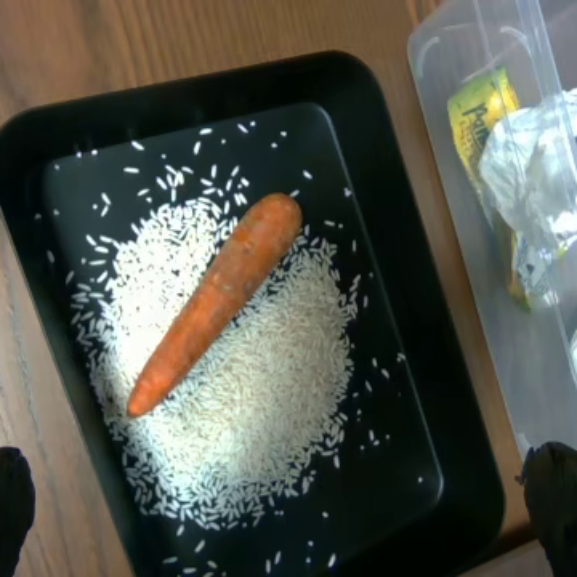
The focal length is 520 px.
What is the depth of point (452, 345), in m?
0.278
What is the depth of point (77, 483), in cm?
24.7
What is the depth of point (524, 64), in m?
0.239
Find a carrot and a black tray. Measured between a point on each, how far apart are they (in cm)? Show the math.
Carrot: pixel (258, 242), depth ≈ 25.1 cm
Black tray: pixel (411, 496), depth ≈ 30.4 cm
Difference across the image ≈ 16.8 cm
Depth difference = 30.4 − 25.1 = 5.3 cm
Total distance = √(difference across the image² + depth difference²) = √(16.8² + 5.3²) = 17.6 cm
